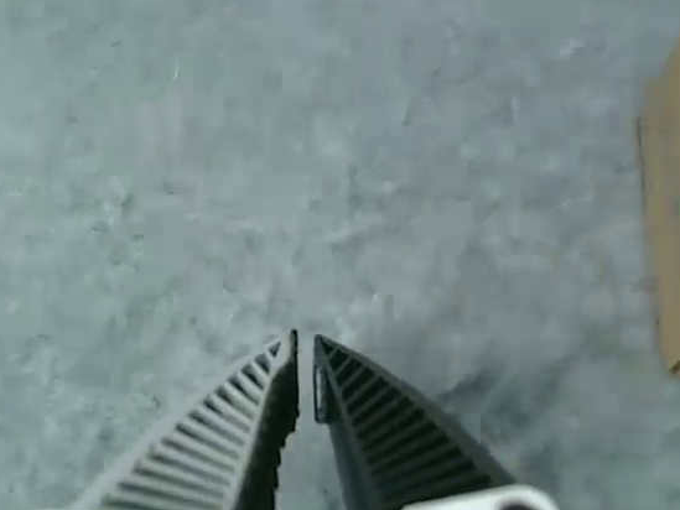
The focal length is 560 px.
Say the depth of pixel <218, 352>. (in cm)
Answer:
approximately 21.8 cm
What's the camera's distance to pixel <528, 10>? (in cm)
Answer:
approximately 36.4 cm
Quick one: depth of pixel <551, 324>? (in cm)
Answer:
approximately 22.0 cm
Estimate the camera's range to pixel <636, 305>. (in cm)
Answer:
approximately 22.5 cm
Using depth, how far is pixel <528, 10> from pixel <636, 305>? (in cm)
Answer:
approximately 22.8 cm
